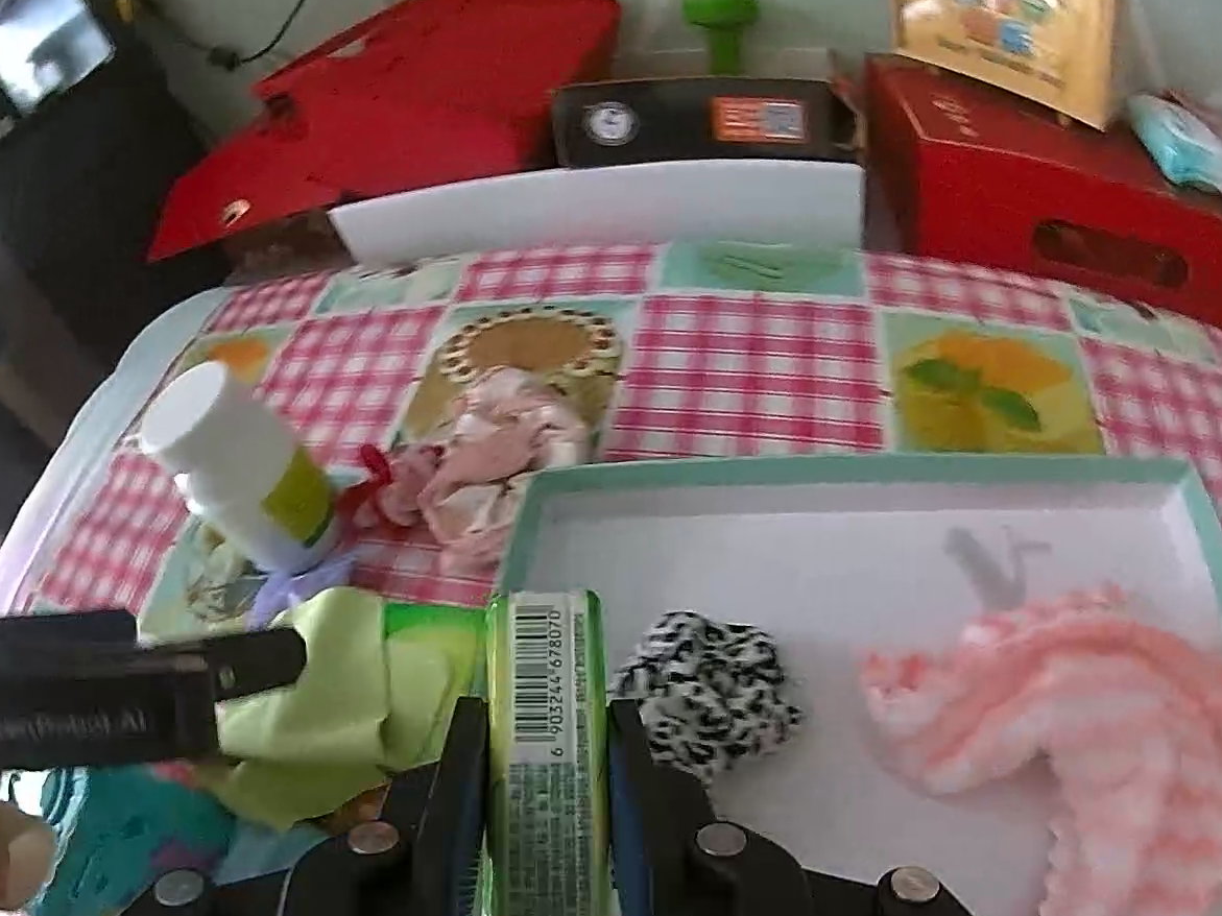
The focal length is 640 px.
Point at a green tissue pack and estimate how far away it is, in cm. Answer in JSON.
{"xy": [548, 752], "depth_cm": 10.0}
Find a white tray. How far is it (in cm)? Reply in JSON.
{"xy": [859, 544], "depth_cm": 21.9}
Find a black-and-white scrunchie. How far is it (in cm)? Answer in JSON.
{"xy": [709, 690], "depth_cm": 18.0}
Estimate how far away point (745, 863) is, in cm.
6.9
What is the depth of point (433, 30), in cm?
40.9
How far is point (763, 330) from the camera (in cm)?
29.1
